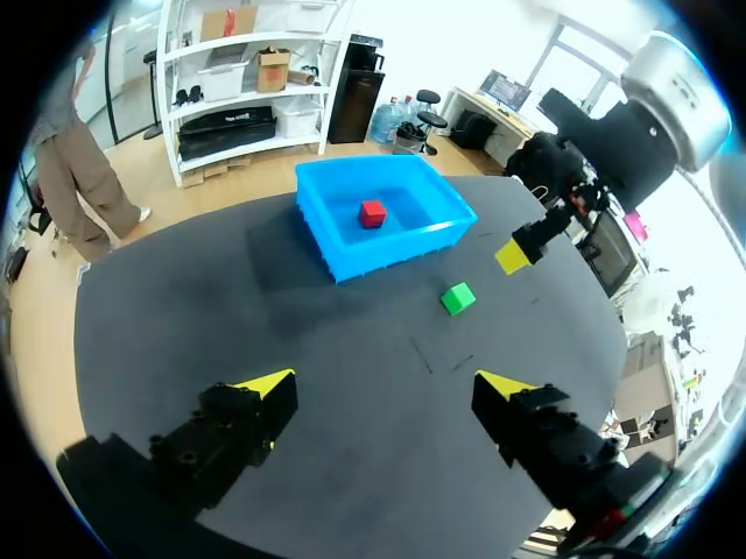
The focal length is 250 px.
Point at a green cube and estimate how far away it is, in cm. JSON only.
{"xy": [459, 297], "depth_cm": 30.6}
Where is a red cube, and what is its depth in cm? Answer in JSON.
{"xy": [371, 216], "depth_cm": 33.5}
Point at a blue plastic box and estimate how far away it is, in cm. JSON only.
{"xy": [428, 216], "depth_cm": 41.6}
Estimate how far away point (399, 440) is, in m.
0.22
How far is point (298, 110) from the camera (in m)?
1.28
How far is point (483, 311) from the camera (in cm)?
34.3
